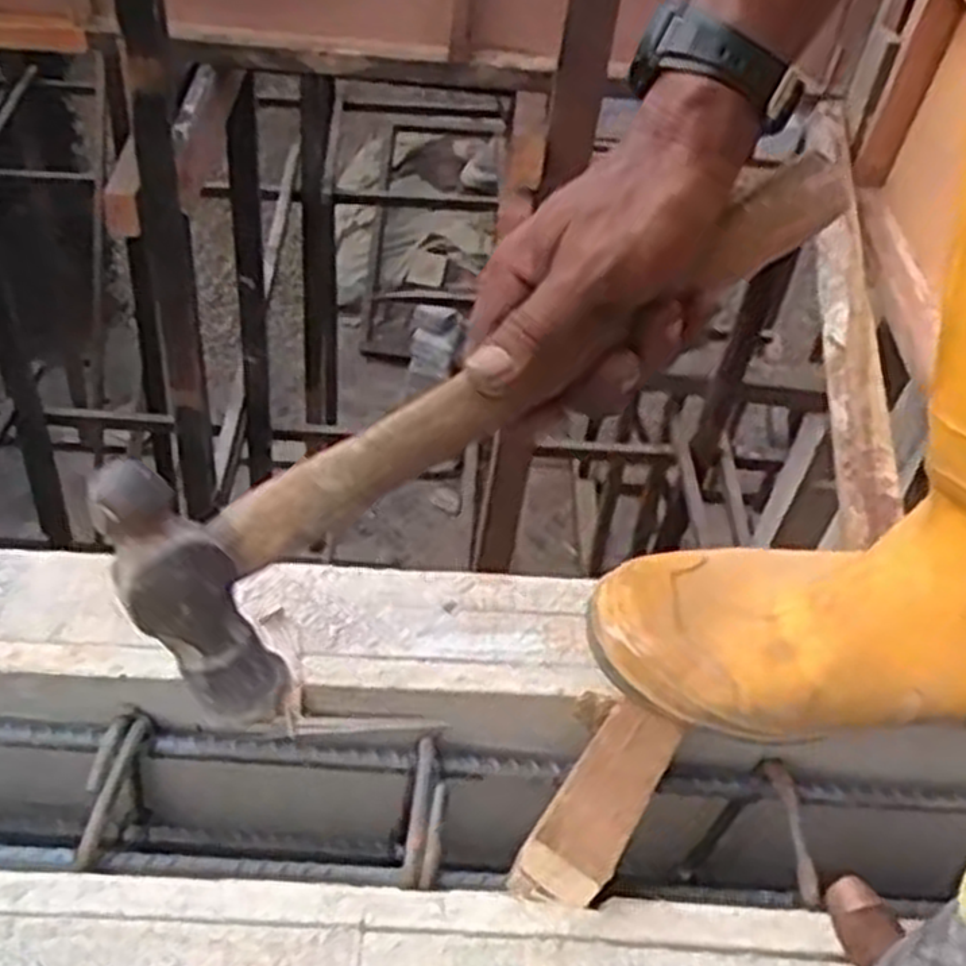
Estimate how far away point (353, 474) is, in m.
0.391
